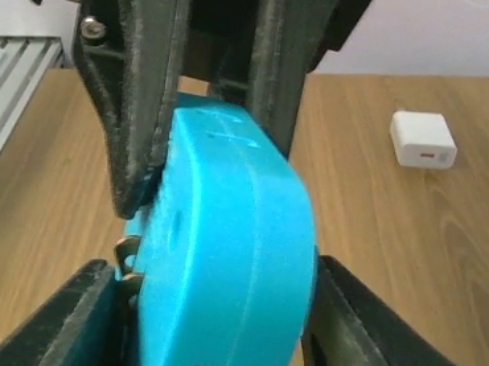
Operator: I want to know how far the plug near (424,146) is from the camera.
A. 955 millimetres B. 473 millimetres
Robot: B. 473 millimetres
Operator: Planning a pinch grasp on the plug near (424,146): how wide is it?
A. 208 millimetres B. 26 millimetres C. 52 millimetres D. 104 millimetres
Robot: C. 52 millimetres
